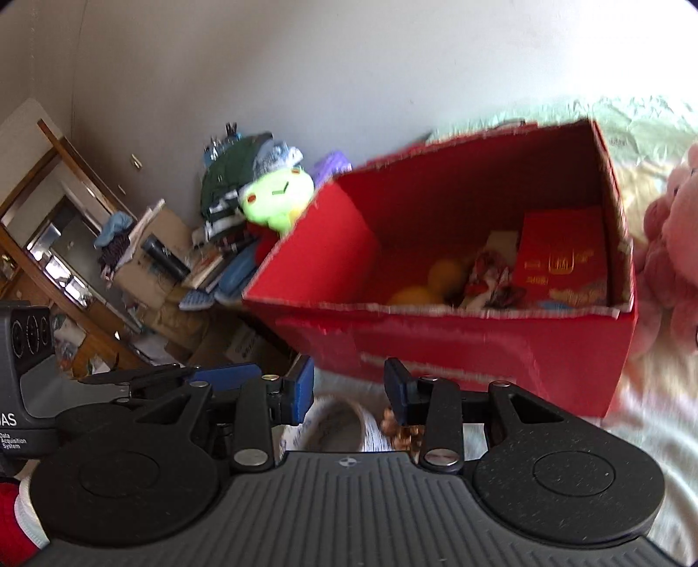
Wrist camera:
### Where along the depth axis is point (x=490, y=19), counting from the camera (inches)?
Around 15.6 in.

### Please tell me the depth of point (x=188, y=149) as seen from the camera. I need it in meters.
Estimated at 1.119 m.

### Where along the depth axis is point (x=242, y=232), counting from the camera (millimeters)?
755 mm or so.

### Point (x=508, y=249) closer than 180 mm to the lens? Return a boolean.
False

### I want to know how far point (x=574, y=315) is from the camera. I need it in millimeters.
Roughly 112 mm from the viewpoint.

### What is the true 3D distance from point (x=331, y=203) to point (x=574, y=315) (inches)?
About 11.6 in, straight-line.

